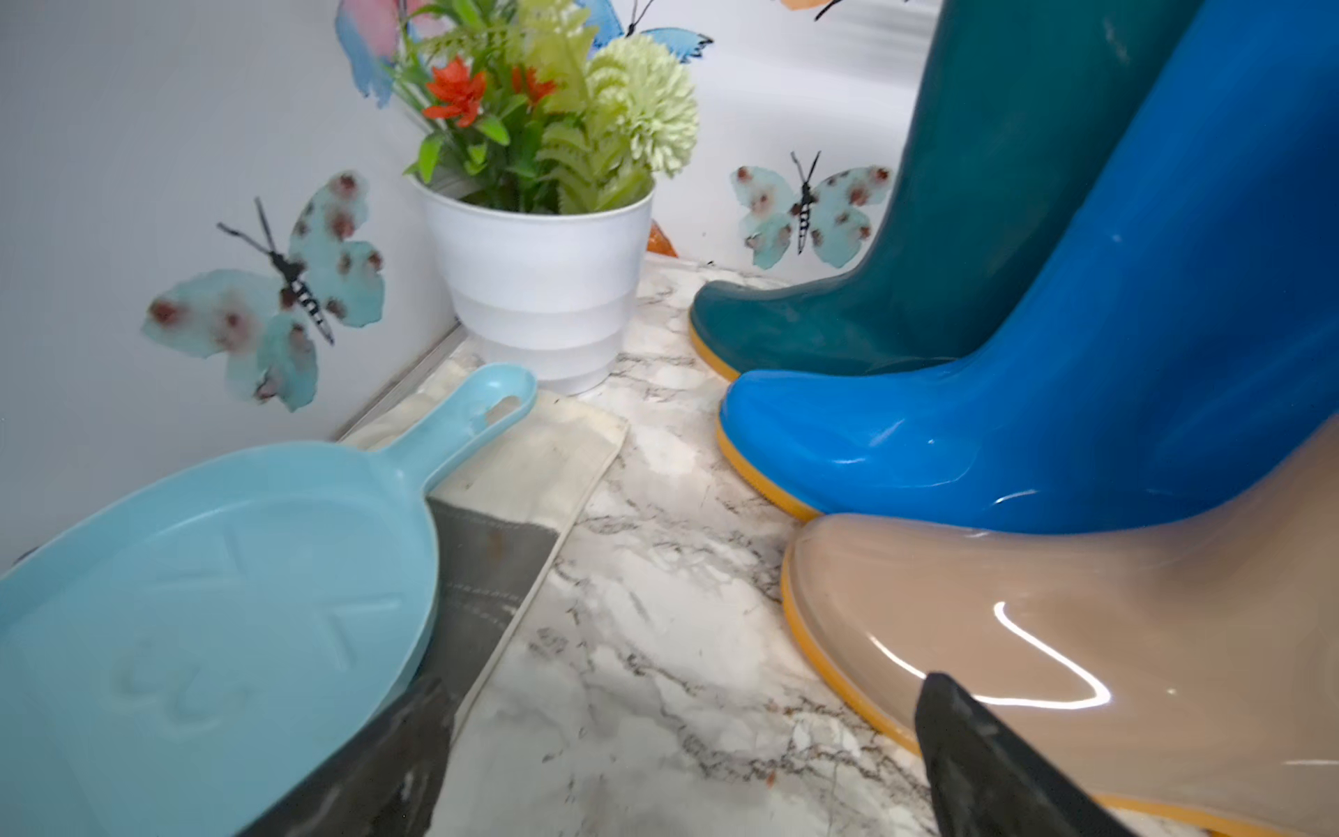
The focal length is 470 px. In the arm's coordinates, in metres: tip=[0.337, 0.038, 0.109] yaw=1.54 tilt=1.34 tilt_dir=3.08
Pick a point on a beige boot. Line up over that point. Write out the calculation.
Beige boot: at (1146, 646)
Going straight down, the gripper lands at: (638, 824)
Offset right in the image ≈ 0.158 m
Offset up in the image ≈ 0.033 m
Image right, in the arm's axes = (cos(yaw), sin(yaw)) = (cos(1.54), sin(1.54)) = (0.031, 1.000)
Image up, in the arm's axes = (-sin(yaw), cos(yaw)) = (-1.000, 0.031)
Move = offset right * image right + offset up * image up = 0.158 * (0.031, 1.000) + 0.033 * (-1.000, 0.031) = (-0.028, 0.159) m
Goal = tip + move = (0.337, 0.038) + (-0.028, 0.159) = (0.309, 0.197) m
Distance to move = sqrt((-0.028)^2 + 0.159^2) = 0.161 m
Lined up already (within 0.02 m)? 0.161 >= 0.02, so no
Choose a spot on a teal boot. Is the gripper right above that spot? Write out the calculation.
Teal boot: at (1039, 71)
Going straight down, the gripper lands at: (638, 824)
Offset right in the image ≈ 0.140 m
Offset up in the image ≈ 0.196 m
Image right, in the arm's axes = (cos(yaw), sin(yaw)) = (cos(1.54), sin(1.54)) = (0.031, 1.000)
Image up, in the arm's axes = (-sin(yaw), cos(yaw)) = (-1.000, 0.031)
Move = offset right * image right + offset up * image up = 0.140 * (0.031, 1.000) + 0.196 * (-1.000, 0.031) = (-0.192, 0.146) m
Goal = tip + move = (0.337, 0.038) + (-0.192, 0.146) = (0.145, 0.184) m
Distance to move = sqrt((-0.192)^2 + 0.146^2) = 0.241 m
Lined up (within 0.02 m)? 0.241 >= 0.02, so no
